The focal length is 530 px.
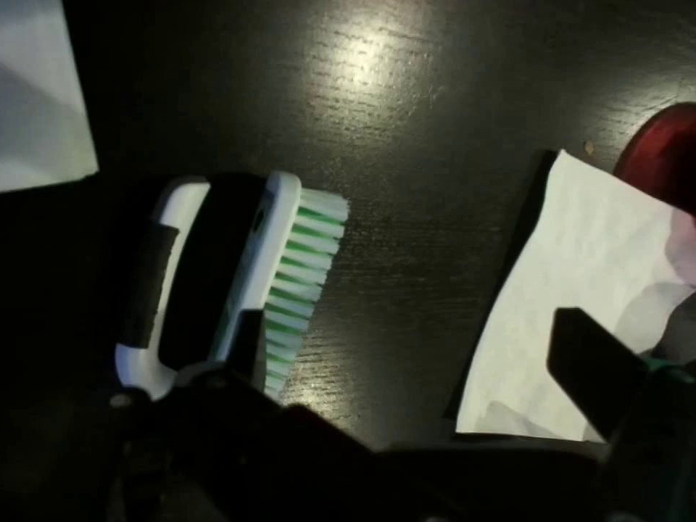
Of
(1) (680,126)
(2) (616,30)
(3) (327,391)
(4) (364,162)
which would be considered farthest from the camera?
(1) (680,126)

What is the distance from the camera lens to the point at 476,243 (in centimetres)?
28.4

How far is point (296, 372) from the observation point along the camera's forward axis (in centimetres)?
24.9

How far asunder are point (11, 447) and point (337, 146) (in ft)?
0.583

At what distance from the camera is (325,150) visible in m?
0.230

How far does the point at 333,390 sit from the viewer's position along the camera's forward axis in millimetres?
262

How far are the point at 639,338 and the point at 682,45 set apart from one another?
0.184 meters

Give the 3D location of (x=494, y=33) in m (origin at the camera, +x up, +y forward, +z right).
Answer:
(0.107, 0.257, 0.069)

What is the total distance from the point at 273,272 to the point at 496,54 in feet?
0.521

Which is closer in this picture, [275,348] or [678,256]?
[275,348]

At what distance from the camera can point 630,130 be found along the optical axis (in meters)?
0.318

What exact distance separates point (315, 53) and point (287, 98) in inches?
0.85

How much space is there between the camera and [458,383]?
30.3 cm

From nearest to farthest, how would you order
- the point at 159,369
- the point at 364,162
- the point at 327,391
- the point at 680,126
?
the point at 159,369 → the point at 364,162 → the point at 327,391 → the point at 680,126

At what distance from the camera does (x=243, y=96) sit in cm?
20.7

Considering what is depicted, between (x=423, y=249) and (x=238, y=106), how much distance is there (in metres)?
0.114

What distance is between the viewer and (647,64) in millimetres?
311

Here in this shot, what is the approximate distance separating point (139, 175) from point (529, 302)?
0.736ft

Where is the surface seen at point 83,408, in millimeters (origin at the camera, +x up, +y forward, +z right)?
(-59, 205, -106)

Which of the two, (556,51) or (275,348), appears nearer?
(275,348)

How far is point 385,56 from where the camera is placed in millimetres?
233

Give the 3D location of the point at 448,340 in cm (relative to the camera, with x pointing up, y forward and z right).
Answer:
(-4.3, 29.1, 5.4)

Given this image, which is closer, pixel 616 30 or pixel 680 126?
pixel 616 30
